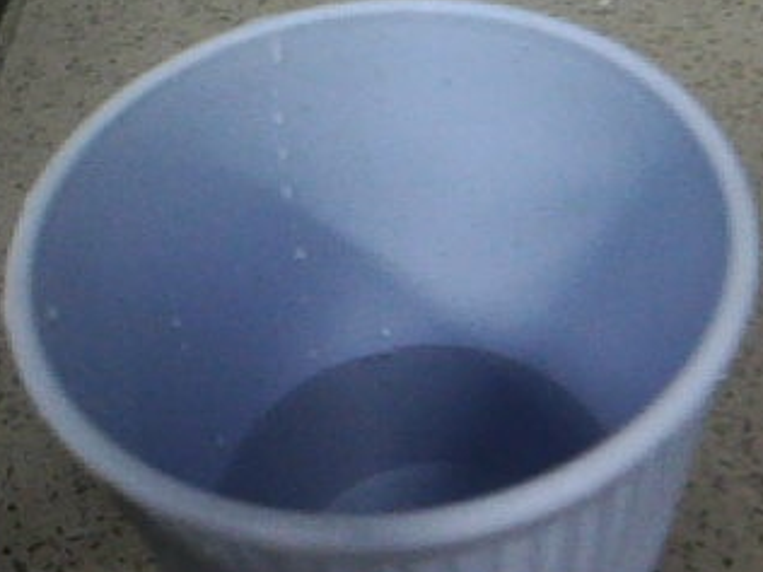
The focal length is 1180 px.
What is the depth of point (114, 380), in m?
0.14
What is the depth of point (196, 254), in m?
0.17
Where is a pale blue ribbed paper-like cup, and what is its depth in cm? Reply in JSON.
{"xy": [445, 179], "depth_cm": 17.7}
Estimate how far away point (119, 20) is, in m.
0.35
